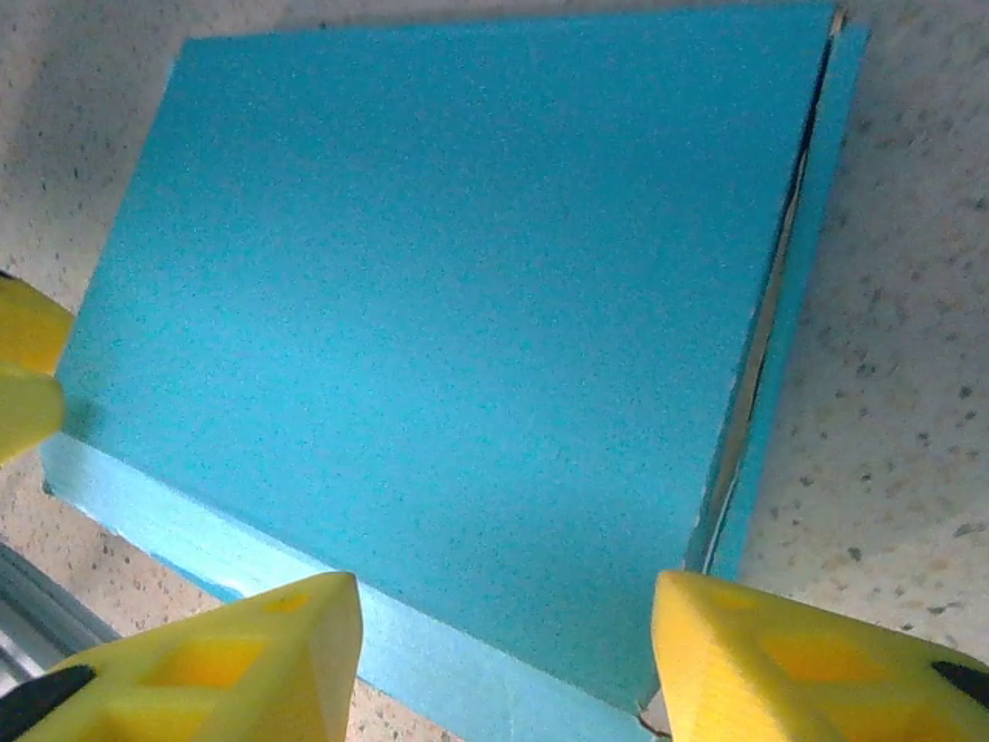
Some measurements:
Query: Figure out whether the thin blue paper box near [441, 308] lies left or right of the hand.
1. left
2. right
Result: 1
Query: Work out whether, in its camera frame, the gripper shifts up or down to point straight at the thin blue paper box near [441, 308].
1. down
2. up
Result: 2
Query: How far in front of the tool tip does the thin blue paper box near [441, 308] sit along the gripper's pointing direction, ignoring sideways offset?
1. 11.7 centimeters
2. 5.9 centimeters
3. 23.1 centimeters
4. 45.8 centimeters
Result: 2
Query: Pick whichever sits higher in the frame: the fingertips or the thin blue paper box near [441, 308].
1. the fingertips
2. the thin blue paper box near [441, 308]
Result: 2
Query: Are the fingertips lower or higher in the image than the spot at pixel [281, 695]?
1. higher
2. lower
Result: 1
